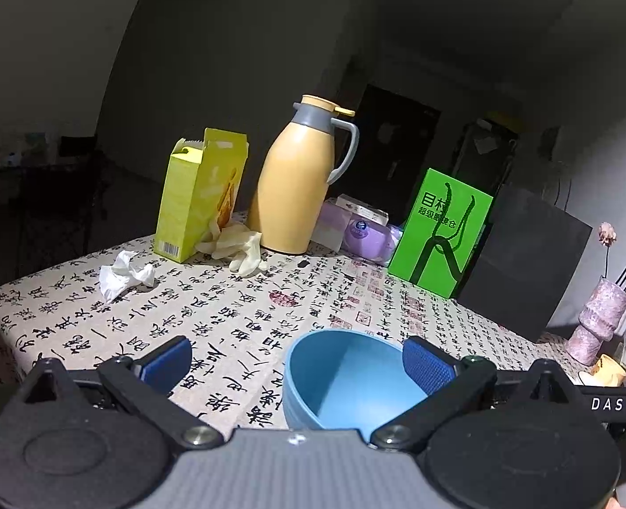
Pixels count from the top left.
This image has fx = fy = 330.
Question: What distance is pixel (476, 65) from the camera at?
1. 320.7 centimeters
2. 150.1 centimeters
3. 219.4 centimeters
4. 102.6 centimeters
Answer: 1.

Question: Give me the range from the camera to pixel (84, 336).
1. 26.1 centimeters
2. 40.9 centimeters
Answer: 1.

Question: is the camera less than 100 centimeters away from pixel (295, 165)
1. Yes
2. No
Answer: 1.

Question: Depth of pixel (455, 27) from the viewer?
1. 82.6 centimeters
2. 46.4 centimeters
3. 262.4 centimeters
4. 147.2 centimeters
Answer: 3.

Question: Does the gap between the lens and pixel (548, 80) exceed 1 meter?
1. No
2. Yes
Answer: 2.

